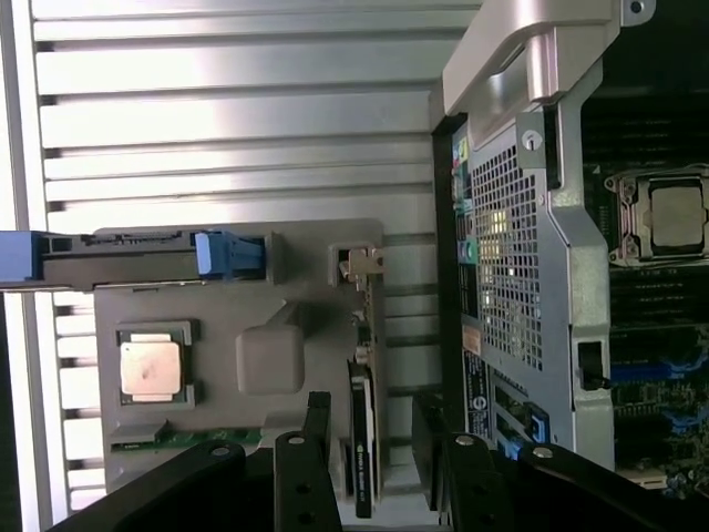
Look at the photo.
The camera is 340 mm above the table.
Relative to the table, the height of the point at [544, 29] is 165 mm.
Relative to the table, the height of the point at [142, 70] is 0 mm.
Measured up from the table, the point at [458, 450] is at 243 mm.
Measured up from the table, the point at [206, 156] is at 0 mm.
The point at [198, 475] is 255 mm above the table.
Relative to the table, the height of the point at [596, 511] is 263 mm.
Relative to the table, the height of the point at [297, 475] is 254 mm.
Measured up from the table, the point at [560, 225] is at 161 mm.
